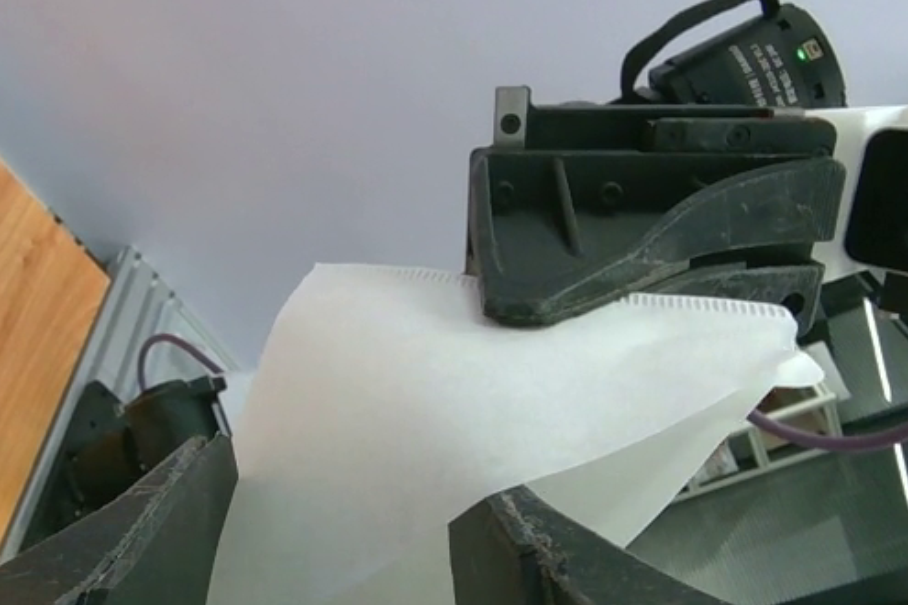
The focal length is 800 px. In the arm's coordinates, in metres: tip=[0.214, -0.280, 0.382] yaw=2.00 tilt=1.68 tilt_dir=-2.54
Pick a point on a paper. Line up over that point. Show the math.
Paper: at (422, 407)
Spot straight below the gripper: (270, 475)
Error right in the picture ≈ 0.004 m
Error up in the picture ≈ 0.005 m
Picture right, in the arm's axes = (cos(yaw), sin(yaw)) = (cos(2.00), sin(2.00)) = (-0.416, 0.909)
Picture up, in the arm's axes = (-sin(yaw), cos(yaw)) = (-0.909, -0.416)
Move = error right · picture right + error up · picture up = 0.004 · (-0.416, 0.909) + 0.005 · (-0.909, -0.416) = (-0.006, 0.002) m
New position = tip + move = (0.214, -0.280) + (-0.006, 0.002) = (0.208, -0.278) m
Distance to move = √((-0.006)² + 0.002²) = 0.006 m
Lined up before the move (within 0.02 m)? 0.006 < 0.02, so yes
